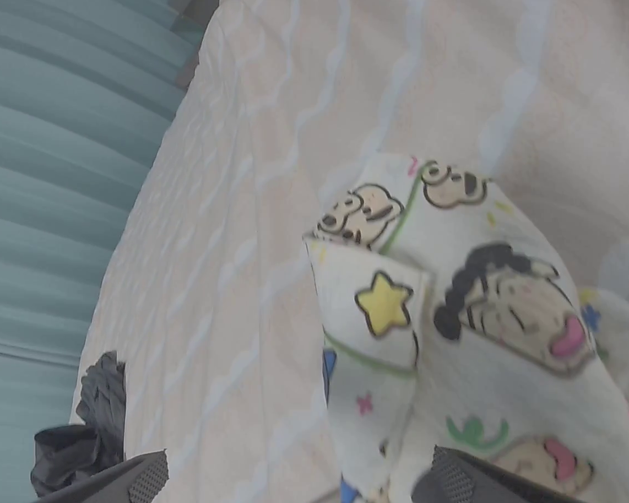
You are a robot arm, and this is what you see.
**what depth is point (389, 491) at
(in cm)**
8.1

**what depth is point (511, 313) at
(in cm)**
8.7

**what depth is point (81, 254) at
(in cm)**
100.6

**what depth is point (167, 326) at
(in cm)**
31.7

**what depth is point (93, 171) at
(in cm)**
95.4

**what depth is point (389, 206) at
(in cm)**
14.9

